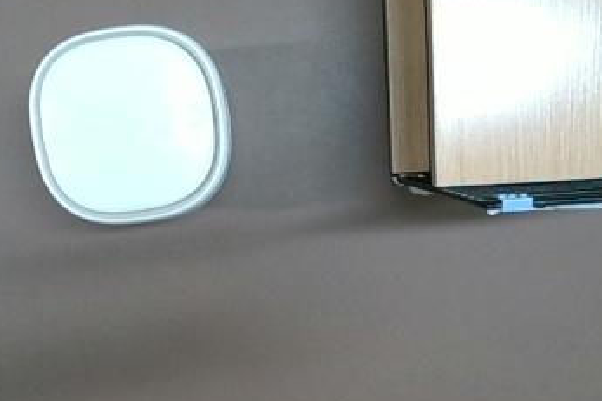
Q: Could you tell me the width of the trash can?
A: approx. 133 millimetres
Q: Estimate how far from the lens the trash can is.
A: approx. 445 millimetres
